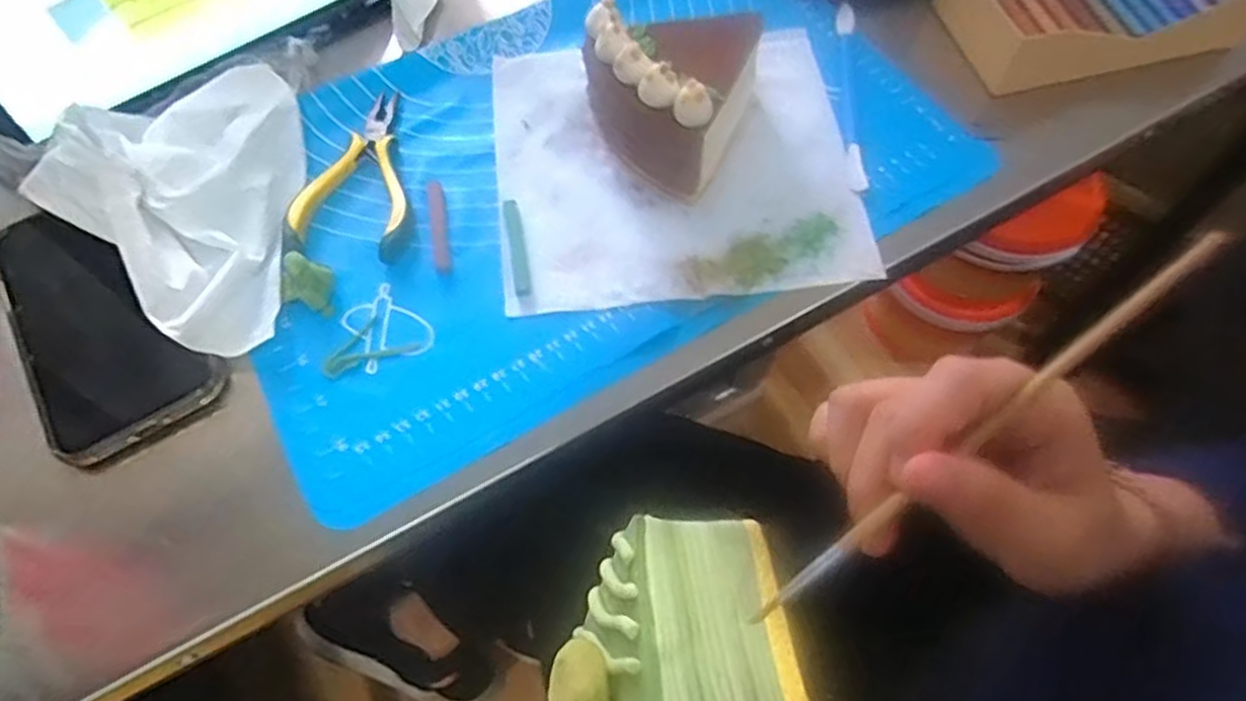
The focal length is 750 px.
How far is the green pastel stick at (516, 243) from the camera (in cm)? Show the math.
Edge pixels: (510, 199), (524, 297)
Real size: about 5.1 cm
Size in the image = sqrt((524 - 510)^2 + (297 - 199)^2) = 99 px
Distance from the camera = focal length * real size / size in the image = 750 * 5.1 / 99 = 38.6 cm
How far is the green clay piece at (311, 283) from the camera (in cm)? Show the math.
Edge pixels: (287, 252), (330, 313)
Real size: about 3.7 cm
Size in the image = sqrt((330 - 287)^2 + (313 - 252)^2) = 75 px
Distance from the camera = focal length * real size / size in the image = 750 * 3.7 / 75 = 37.0 cm
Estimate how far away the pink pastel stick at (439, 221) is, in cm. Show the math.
Edge pixels: (434, 180), (443, 274)
Real size: about 5.0 cm
Size in the image = sqrt((443 - 434)^2 + (274 - 180)^2) = 94 px
Distance from the camera = focal length * real size / size in the image = 750 * 5.0 / 94 = 39.9 cm
